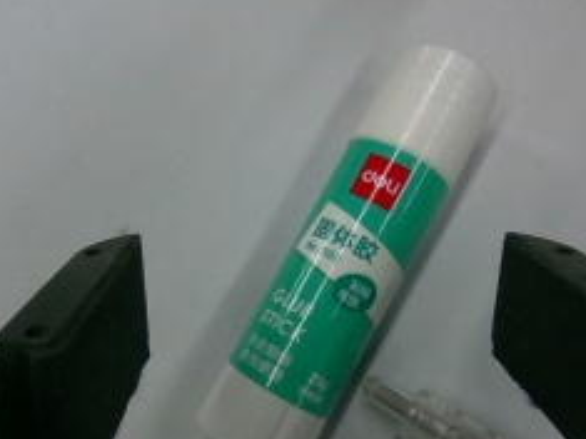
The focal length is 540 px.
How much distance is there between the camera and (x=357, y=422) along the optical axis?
0.126 meters

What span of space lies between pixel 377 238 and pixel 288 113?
0.051m

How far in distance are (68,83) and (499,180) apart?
0.121 meters

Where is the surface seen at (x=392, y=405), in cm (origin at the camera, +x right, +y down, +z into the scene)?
(2.2, 4.2, 12.1)

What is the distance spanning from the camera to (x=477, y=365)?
12.6 centimetres

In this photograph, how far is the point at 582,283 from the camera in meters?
0.076

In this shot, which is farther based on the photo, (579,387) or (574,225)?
(574,225)

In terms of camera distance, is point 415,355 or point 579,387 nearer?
point 579,387

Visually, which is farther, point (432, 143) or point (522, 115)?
point (522, 115)

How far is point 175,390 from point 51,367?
0.245ft

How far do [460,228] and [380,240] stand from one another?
0.108ft

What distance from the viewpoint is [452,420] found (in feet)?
0.382

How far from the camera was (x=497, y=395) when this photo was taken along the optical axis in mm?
124

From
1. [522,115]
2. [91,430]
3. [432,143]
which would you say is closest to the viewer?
[91,430]

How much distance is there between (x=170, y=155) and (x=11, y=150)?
0.153ft

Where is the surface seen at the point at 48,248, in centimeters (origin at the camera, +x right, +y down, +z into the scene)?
(-6.5, 0.8, 14.3)

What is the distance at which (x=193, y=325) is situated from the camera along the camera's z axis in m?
0.134

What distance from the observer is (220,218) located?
0.461 ft

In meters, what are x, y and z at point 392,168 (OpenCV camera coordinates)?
(0.021, -0.011, 0.114)

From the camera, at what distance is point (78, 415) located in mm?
67

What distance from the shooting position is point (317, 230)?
0.115 meters

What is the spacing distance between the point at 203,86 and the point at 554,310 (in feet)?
0.350

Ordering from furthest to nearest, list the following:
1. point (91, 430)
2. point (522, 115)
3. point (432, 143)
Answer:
point (522, 115)
point (432, 143)
point (91, 430)
